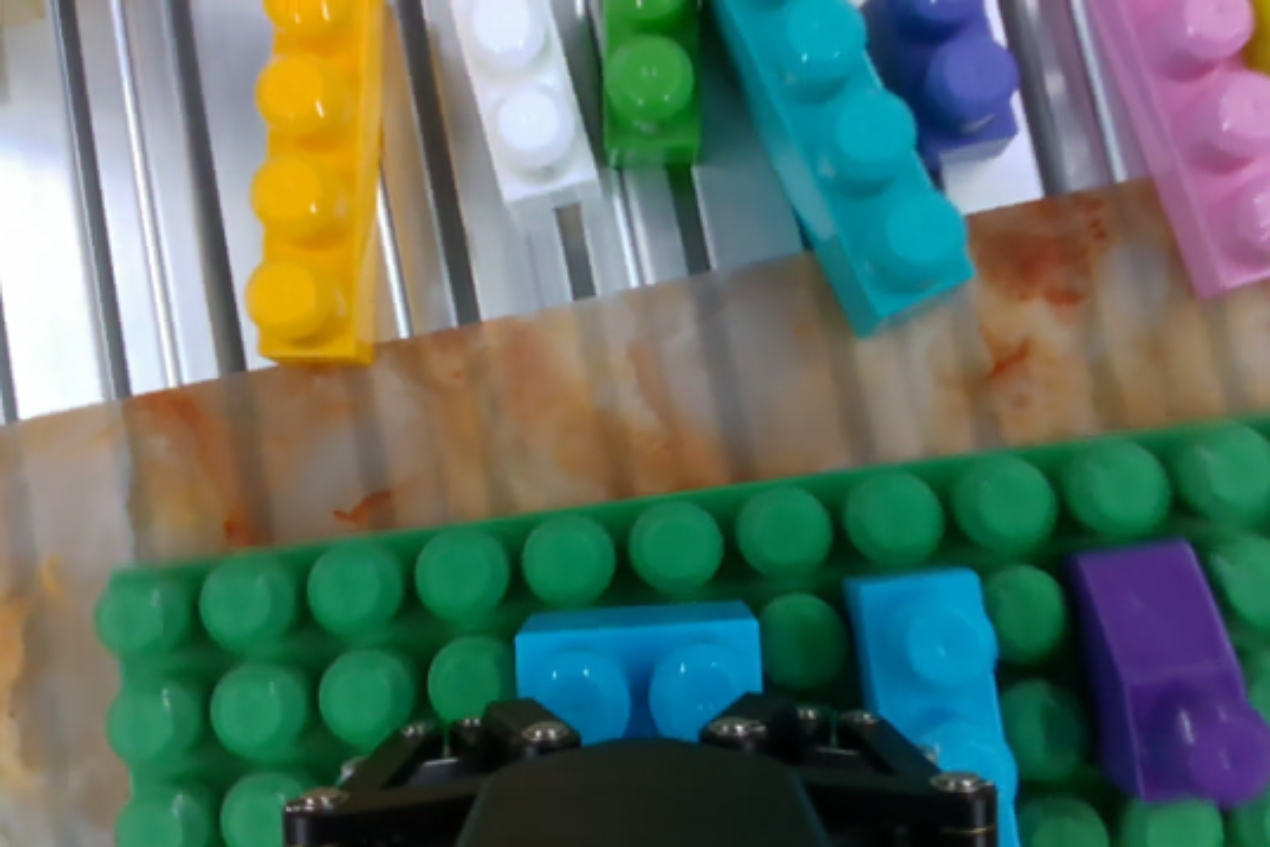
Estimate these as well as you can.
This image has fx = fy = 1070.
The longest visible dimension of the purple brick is 62 millimetres.
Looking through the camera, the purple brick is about 266 millimetres away.
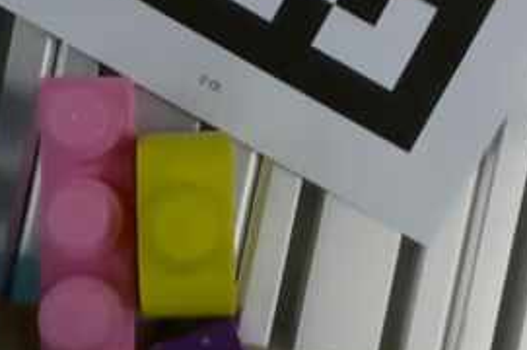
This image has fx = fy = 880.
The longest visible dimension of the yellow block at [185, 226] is 59 millimetres.
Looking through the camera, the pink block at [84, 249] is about 276 millimetres away.
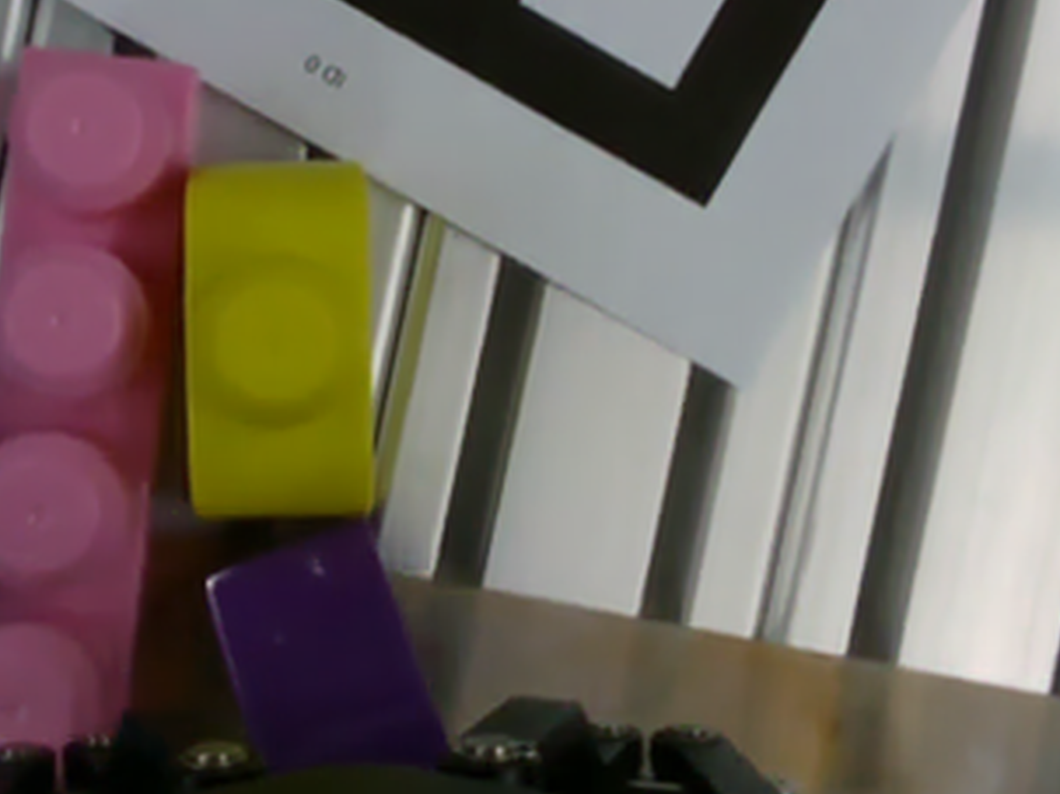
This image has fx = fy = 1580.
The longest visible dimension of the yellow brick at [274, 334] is 60 millimetres.
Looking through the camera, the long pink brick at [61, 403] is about 265 millimetres away.
